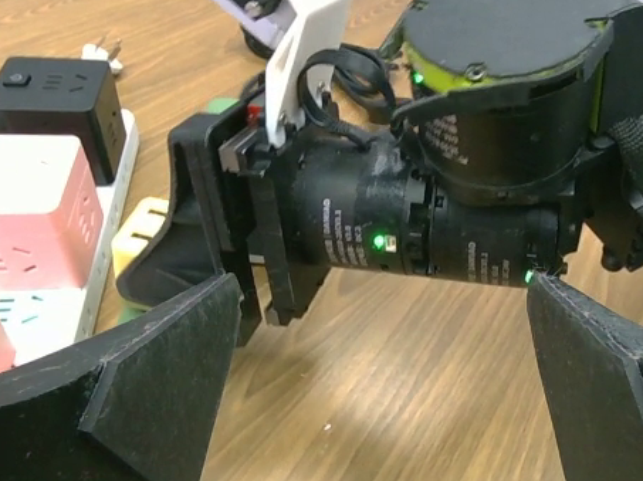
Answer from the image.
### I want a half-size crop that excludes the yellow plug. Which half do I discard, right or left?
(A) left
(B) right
A

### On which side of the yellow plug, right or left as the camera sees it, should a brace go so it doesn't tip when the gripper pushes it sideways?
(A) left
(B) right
A

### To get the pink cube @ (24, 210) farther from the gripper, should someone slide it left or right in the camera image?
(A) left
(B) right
A

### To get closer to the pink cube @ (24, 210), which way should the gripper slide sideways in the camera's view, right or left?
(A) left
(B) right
A

